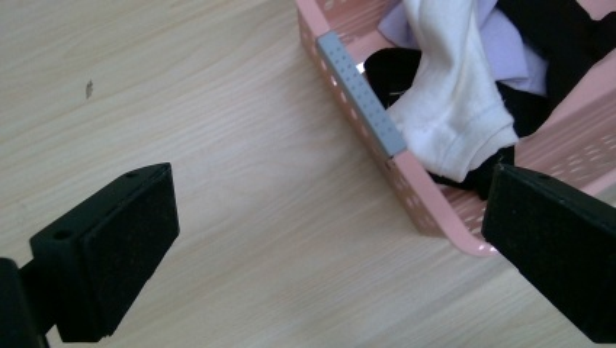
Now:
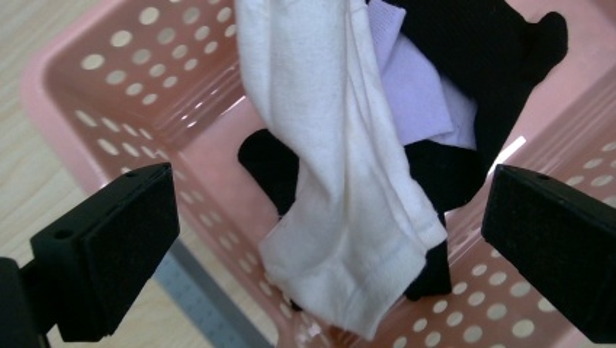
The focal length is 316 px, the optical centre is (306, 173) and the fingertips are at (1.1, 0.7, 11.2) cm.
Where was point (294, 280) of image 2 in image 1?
[408, 131]
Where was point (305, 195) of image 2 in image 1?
[428, 68]
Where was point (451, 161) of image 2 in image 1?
[521, 103]
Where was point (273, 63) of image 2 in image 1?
out of view
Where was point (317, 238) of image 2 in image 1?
[435, 96]
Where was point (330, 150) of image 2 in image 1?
[459, 31]
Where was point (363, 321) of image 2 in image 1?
[462, 156]
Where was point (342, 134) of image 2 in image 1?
[466, 28]
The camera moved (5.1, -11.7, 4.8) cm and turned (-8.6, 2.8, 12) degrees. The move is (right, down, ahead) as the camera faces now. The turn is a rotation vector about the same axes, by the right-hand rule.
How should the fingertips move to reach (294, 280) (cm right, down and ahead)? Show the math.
Match in image 1: (408, 131)
Lens distortion: small
Without the rotation = (408, 131) rotated by (8.6, -2.8, -12) degrees = (379, 63)
Disparity in y = 63 - 280 = -217 px
Pixels from centre = 63 - 173 = -110 px
Depth = (focal length × move down - pixels from centre × move ahead) / disparity = (316 × (-11.7) - (-110) × 4.8) / (-217) = (-3697.2 - (-528)) / (-217) = -3169.2 / (-217) = 14.6 cm
Right of the camera = (x - centre x) × depth / focal length = (294 - 306) × 14.6 / 316 = -0.6 cm
Down from the camera = (y - centre y) × depth / focal length = (280 - 173) × 14.6 / 316 = 4.9 cm
From the fingertips = (right, down, depth) - fingertips = (-0.6, 4.9, 14.6) - (1.1, 0.7, 11.2) = (-1.7, 4.2, 3.4) cm
Between the fingers? no
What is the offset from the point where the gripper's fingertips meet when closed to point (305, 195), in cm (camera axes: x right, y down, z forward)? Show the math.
Match in image 1: (428, 68)
Lens distortion: small
Without the rotation = (428, 68) rotated by (8.6, -2.8, -12) degrees = (388, -9)
Disparity in y = -9 - 195 = -204 px
Pixels from centre = -9 - 173 = -182 px
Depth = (focal length × move down - pixels from centre × move ahead) / disparity = (316 × (-11.7) - (-182) × 4.8) / (-204) = (-3697.2 - (-873.6)) / (-204) = -2823.6 / (-204) = 13.8 cm
Right of the camera = (x - centre x) × depth / focal length = (305 - 306) × 13.8 / 316 = 0.0 cm
Down from the camera = (y - centre y) × depth / focal length = (195 - 173) × 13.8 / 316 = 1.0 cm
From the fingertips = (right, down, depth) - fingertips = (0.0, 1.0, 13.8) - (1.1, 0.7, 11.2) = (-1.1, 0.3, 2.6) cm
Between the fingers? no
